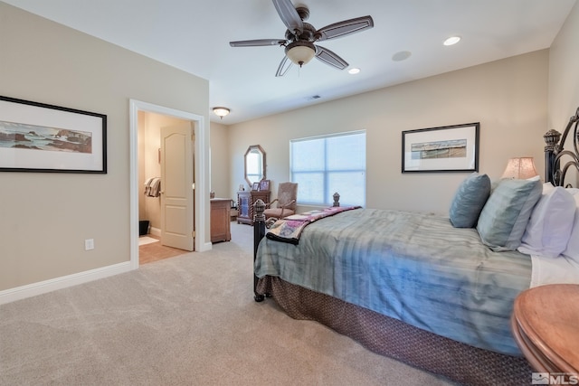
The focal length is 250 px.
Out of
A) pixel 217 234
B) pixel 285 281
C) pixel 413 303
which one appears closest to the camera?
pixel 413 303

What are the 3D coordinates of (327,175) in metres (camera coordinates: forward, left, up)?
(5.23, -0.81, 0.36)

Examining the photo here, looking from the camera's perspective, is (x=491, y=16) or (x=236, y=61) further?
(x=236, y=61)

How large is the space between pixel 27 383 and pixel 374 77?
15.3ft

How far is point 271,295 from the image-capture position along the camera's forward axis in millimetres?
2293

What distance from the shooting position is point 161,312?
213cm

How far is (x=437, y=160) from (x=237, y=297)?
11.3ft

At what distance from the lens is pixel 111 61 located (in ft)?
9.60

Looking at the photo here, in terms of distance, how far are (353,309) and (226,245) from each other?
2957mm

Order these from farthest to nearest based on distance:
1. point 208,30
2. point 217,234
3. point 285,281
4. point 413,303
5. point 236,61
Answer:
1. point 217,234
2. point 236,61
3. point 208,30
4. point 285,281
5. point 413,303

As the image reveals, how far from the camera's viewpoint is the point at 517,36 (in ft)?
9.16

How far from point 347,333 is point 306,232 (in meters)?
0.77

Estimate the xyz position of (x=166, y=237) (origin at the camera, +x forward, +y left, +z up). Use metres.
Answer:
(4.28, 2.12, -0.76)

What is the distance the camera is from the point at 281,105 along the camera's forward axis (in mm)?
5320

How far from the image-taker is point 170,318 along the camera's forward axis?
6.68 ft

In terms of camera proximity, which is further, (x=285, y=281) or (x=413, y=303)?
(x=285, y=281)

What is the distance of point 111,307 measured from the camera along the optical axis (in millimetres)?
2213

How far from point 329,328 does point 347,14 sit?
2844 millimetres

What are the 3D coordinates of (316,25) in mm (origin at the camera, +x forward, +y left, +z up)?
(2611, -280, 1753)

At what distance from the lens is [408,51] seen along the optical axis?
309cm

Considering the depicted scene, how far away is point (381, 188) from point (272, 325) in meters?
3.20

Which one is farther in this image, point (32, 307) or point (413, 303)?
point (32, 307)

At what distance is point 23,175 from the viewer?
2381 mm
